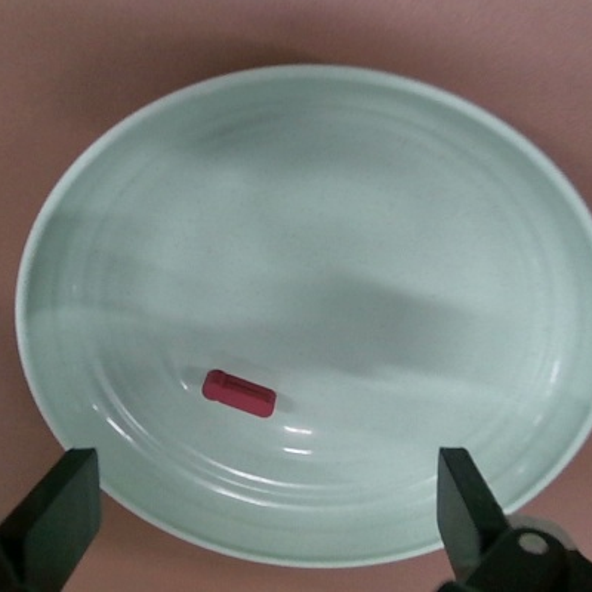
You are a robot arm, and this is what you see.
Depth aside, aligning with the green plate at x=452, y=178 needs a move of 5.7 cm to the right and 8.1 cm up.
Ignoring sideways offset, the green plate is ahead of the fingertips along the approach axis by 2.7 cm.
